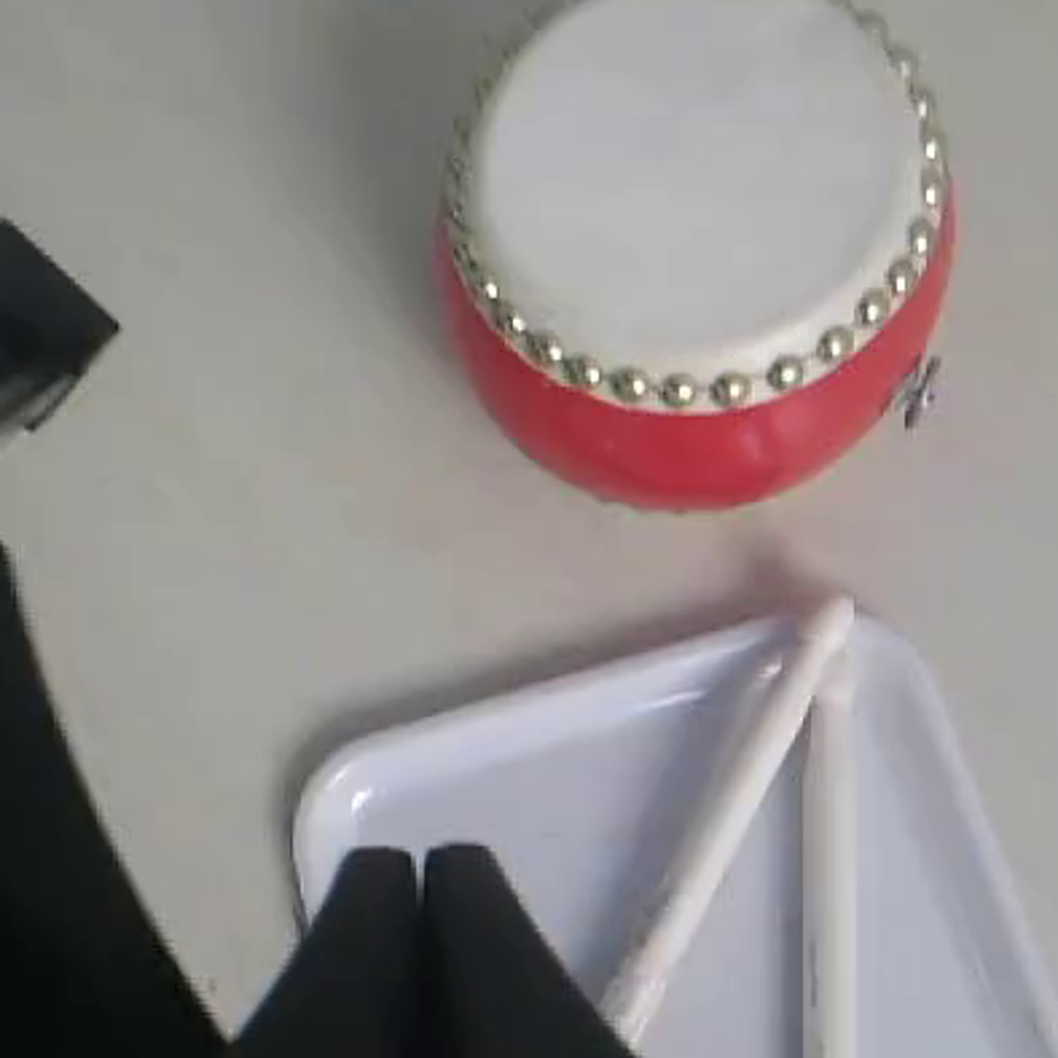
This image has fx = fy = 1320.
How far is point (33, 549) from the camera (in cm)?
47.8
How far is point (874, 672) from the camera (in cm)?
40.3
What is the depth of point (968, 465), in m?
0.42
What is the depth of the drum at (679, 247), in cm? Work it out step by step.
Physical size: about 13.5 cm
Edge pixels: (441, 247), (951, 247)
Apparent size = 951 - 441 = 510 px
Distance = focal length * physical size / apparent size = 1320 * 13.5 / 510 = 34.9 cm
